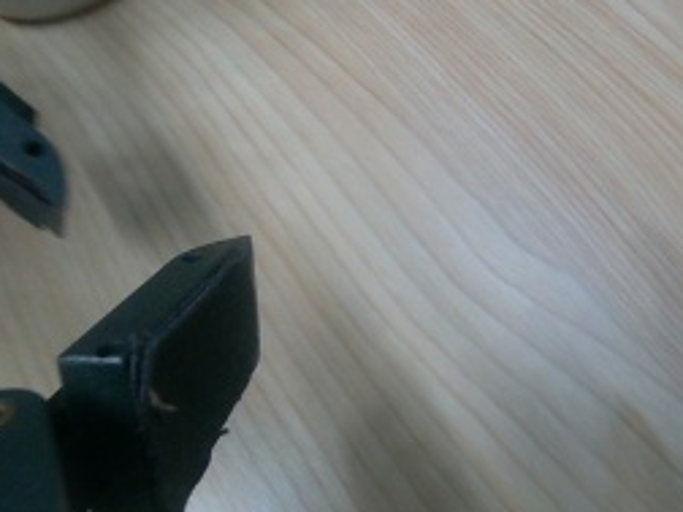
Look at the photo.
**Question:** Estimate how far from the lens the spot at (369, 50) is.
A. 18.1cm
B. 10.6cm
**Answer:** A. 18.1cm

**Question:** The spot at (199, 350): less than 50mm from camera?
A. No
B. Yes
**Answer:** A. No

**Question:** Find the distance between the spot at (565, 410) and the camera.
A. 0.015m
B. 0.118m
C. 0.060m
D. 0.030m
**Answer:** B. 0.118m

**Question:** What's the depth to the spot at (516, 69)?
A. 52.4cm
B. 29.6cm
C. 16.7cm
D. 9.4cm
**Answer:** C. 16.7cm

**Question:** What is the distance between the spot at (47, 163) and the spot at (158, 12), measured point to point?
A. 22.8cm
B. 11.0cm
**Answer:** B. 11.0cm

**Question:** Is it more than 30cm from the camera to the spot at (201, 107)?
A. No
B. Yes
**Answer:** A. No

